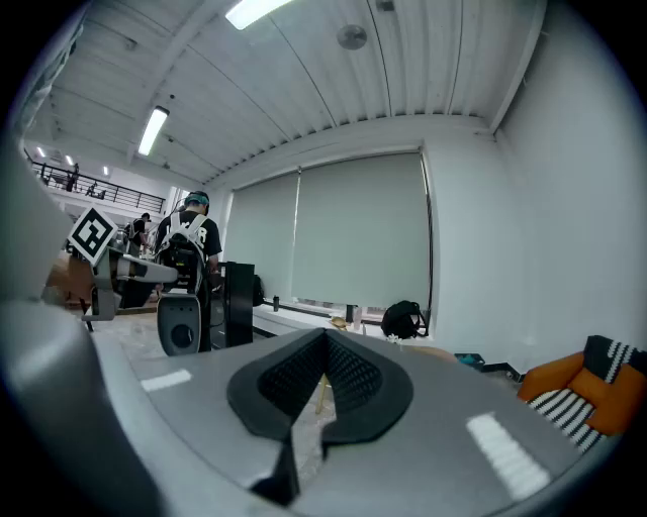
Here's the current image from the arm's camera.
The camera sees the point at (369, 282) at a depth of 1.7 m.
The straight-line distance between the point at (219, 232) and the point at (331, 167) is 2.5 m.
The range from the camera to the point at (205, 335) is 0.9 m.
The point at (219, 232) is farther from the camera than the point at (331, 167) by 0.7 m.
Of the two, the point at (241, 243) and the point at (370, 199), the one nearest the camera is the point at (370, 199).
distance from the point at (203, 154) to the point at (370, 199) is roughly 3.0 m
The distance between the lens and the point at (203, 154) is 2.0 m.
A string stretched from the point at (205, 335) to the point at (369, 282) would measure 1.7 m.
